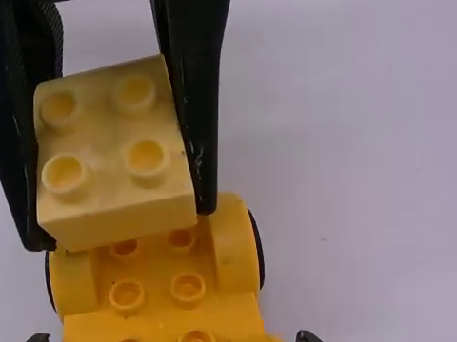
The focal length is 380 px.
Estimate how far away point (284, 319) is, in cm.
11.6
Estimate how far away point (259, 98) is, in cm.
19.8
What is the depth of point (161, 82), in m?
0.087
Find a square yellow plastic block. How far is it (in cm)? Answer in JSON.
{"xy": [113, 184], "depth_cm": 7.9}
